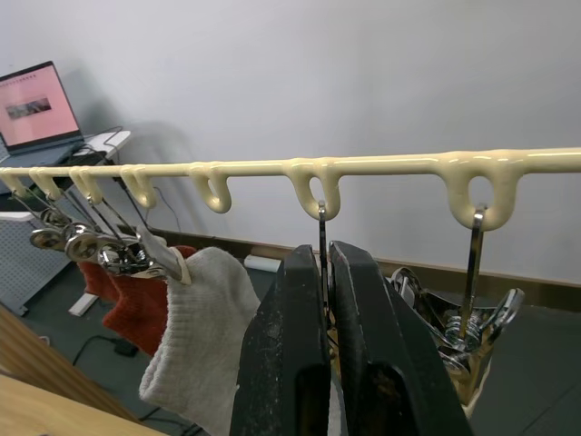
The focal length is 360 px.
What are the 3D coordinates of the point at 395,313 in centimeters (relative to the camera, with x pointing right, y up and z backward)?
(2.1, -1.8, -6.8)

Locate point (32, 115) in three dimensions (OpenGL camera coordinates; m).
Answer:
(-0.796, 0.322, -1.092)

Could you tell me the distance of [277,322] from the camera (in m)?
0.067

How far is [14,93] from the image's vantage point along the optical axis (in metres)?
1.073

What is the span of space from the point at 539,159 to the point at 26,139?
141.6cm

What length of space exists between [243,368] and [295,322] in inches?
0.48

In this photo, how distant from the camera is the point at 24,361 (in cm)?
46.0

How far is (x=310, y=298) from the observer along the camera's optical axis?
7.0 centimetres

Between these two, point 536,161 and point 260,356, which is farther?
point 536,161

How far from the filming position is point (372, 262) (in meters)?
0.082

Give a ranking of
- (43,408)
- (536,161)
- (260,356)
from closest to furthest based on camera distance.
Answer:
(260,356), (536,161), (43,408)

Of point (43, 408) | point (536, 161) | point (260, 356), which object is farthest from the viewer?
point (43, 408)

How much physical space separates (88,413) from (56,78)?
99.2cm

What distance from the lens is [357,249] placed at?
9.2 centimetres

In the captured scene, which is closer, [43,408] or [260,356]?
[260,356]

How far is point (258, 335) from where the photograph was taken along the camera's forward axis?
6.7cm

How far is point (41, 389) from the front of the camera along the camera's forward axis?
413 mm

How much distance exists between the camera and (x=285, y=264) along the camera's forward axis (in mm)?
82

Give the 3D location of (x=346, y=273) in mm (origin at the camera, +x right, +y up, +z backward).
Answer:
(13, -12, -79)

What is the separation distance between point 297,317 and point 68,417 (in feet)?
1.416

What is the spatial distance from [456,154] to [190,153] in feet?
3.602

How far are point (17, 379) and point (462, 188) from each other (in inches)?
21.83
